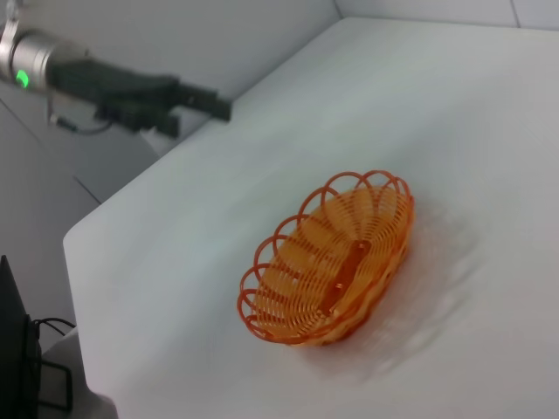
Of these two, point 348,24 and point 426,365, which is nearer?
point 426,365

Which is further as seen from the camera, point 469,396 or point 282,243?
point 282,243

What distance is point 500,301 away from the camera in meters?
0.352

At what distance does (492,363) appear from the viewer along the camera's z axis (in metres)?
0.324

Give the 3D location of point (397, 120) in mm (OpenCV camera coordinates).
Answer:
(124, -100, 584)

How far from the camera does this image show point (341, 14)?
933 millimetres

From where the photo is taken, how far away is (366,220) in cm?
47.0

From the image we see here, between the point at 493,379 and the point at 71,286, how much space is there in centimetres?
56.1

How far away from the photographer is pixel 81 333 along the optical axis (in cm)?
60.3

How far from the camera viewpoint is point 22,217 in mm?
1128

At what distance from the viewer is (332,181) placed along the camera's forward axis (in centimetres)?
50.4

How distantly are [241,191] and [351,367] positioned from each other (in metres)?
0.326

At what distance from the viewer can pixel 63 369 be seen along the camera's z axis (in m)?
0.984

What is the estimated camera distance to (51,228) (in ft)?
3.815

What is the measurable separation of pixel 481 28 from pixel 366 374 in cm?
46.4

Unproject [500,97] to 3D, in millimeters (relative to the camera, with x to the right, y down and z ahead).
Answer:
(208, -110, 517)

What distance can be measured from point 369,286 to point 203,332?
19.6 cm

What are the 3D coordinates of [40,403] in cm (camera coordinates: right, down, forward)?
(-41.3, 32.6, 90.1)

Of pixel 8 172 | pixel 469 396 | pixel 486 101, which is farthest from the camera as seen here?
pixel 8 172

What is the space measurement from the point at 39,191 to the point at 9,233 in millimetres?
111

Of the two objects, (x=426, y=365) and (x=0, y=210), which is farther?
(x=0, y=210)

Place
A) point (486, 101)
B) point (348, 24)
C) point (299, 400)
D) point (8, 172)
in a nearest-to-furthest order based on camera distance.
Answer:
point (299, 400) → point (486, 101) → point (348, 24) → point (8, 172)

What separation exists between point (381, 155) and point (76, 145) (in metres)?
0.774
